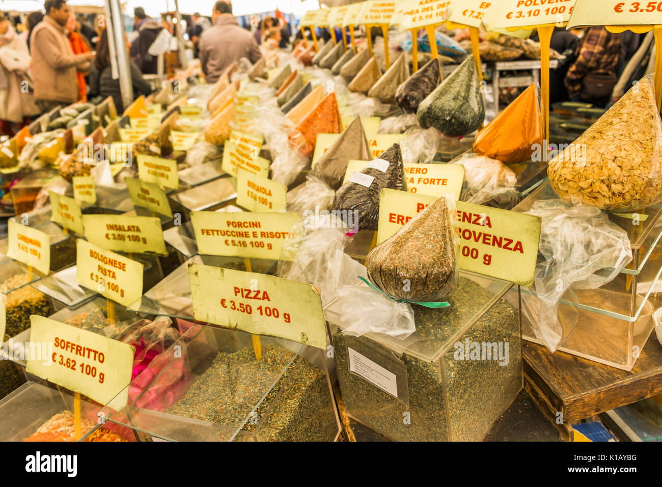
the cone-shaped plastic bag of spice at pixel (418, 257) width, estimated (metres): 0.092
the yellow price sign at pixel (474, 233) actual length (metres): 0.210
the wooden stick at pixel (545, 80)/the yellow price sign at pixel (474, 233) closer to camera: yellow price sign
